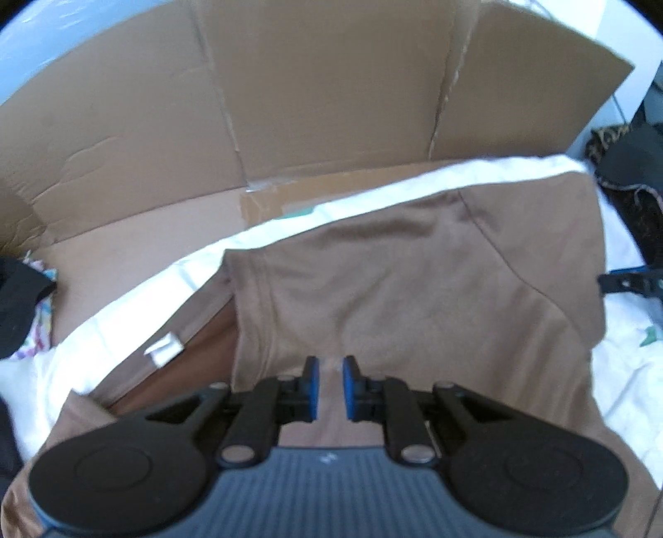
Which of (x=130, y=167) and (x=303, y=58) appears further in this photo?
(x=130, y=167)

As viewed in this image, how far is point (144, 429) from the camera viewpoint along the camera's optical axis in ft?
0.199

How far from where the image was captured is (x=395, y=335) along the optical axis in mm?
218

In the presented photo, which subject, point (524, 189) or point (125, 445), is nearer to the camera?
point (125, 445)

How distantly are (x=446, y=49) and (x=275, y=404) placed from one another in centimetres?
28.2

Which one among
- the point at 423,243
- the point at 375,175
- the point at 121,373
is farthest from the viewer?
the point at 375,175

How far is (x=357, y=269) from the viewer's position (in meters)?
0.237

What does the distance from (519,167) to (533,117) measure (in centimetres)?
6.8

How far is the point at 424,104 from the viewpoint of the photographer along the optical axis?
0.247 m

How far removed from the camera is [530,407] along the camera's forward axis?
187mm

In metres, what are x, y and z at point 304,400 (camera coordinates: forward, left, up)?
(0.096, 0.009, -0.035)

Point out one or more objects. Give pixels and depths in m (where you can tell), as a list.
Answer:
- flattened cardboard box (314, 95): 0.229 m
- brown shirt (414, 282): 0.235 m
- white sheet (617, 392)

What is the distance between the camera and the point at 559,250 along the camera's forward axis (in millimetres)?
236

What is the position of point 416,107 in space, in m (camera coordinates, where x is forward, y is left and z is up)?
(0.250, -0.080, 0.175)

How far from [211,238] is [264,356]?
0.491 feet

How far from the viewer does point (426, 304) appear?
0.745 feet

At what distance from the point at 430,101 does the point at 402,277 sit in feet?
0.567

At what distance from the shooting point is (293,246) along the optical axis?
0.236 m
